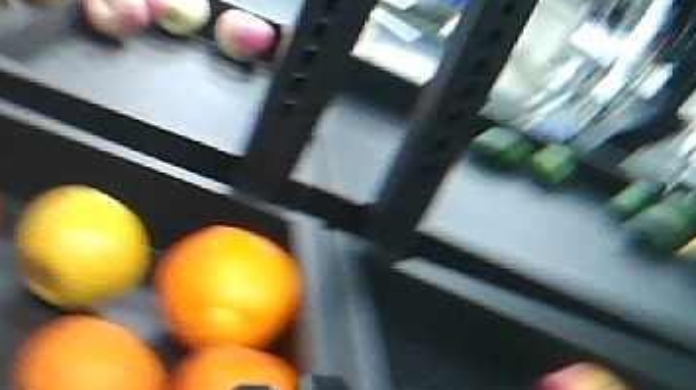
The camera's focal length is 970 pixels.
Can you confirm whether the lemon is narrower than 6 cm? (Y/N) Answer: N
To be centred horizontally in the shot, must the lemon move to the right or to the left? Answer: right
